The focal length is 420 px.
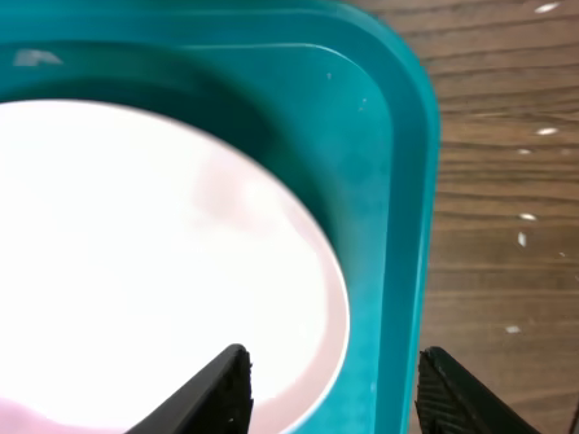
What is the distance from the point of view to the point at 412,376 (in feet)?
0.661

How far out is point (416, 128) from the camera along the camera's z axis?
0.478 feet

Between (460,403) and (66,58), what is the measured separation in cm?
15.0

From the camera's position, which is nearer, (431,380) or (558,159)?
(431,380)

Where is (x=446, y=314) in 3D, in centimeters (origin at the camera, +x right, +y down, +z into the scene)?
(7.8, 4.8, 20.2)

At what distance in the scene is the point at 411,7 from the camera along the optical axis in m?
0.137

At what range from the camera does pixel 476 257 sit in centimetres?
18.6

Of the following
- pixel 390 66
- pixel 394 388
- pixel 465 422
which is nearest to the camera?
pixel 465 422

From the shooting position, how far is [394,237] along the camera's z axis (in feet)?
0.569

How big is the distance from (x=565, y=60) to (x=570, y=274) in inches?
4.09

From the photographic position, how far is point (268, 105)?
149 millimetres

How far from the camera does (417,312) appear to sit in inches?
7.19

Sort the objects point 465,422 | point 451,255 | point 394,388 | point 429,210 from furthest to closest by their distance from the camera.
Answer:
point 394,388, point 451,255, point 429,210, point 465,422

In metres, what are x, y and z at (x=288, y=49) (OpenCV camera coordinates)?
(0.000, -0.056, 0.141)

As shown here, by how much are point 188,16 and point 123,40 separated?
0.98 inches

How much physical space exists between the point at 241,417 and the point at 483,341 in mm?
167

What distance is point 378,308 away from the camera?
0.638ft

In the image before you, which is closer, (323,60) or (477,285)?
(323,60)

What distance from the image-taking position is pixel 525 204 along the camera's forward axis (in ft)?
0.567

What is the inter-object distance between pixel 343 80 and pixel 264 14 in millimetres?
35

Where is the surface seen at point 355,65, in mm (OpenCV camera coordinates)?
(23, -52, 141)

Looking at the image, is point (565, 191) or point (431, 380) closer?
point (431, 380)
